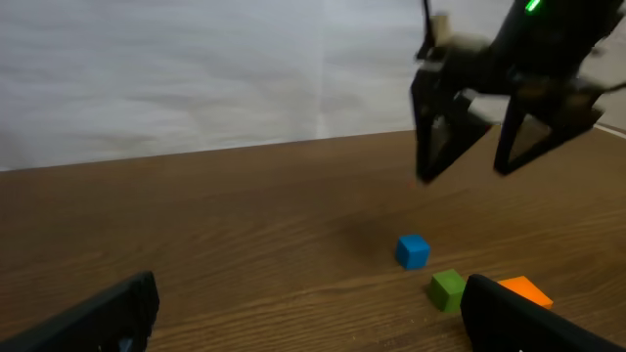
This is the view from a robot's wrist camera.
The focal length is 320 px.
Prompt: If we only count the gripper's forward direction, how far is the blue cube from the fingertips?
A: 379 mm B: 212 mm
Response: B

Prompt: right shift needed to reach the blue cube?
A: Yes B: No
Response: A

